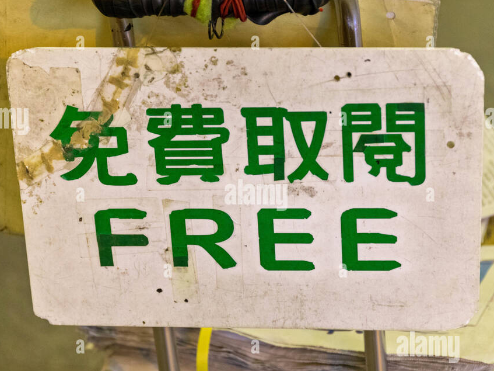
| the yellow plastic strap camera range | 116 cm |
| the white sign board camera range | 93 cm |
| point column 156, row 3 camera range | 89 cm |
